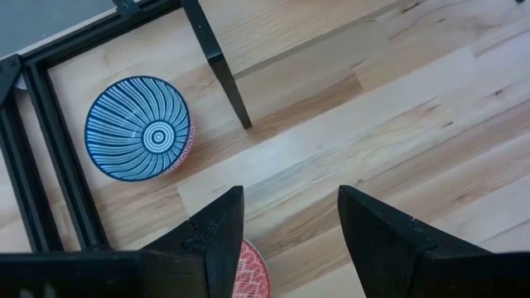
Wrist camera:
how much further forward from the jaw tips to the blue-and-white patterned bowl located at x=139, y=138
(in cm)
23
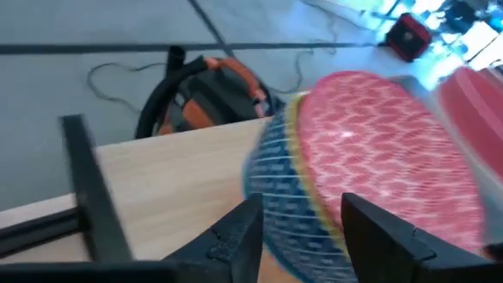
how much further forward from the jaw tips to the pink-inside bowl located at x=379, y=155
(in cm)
5
